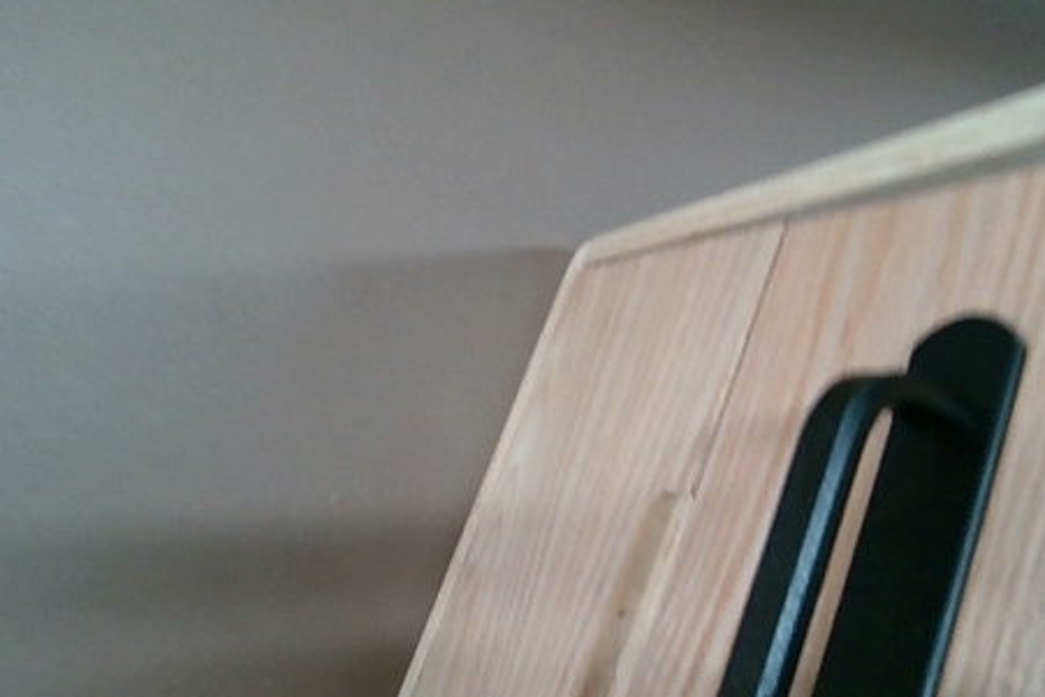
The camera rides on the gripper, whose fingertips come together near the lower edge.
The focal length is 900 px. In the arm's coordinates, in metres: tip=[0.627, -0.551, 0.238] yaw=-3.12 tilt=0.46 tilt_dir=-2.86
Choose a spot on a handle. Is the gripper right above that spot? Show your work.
Handle: pixel (812, 589)
Where the gripper would land: (284, 494)
Gap right in the picture ≈ 0.053 m
Gap up in the picture ≈ 0.016 m, ignoring height (the point only appears below the landing spot because of the viewpoint)
Picture right, in the arm's axes = (cos(yaw), sin(yaw)) = (cos(-3.12), sin(-3.12)) = (-1.000, -0.022)
Picture up, in the arm's axes = (-sin(yaw), cos(yaw)) = (0.022, -1.000)
Move = gap right · picture right + gap up · picture up = 0.053 · (-1.000, -0.022) + 0.016 · (0.022, -1.000) = (-0.053, -0.017) m
Goal = tip + move = (0.627, -0.551) + (-0.053, -0.017) = (0.574, -0.568) m
Length of the move = √((-0.053)² + (-0.017)²) = 0.056 m
Lined up (within 0.02 m)? 0.056 ≥ 0.02, so no
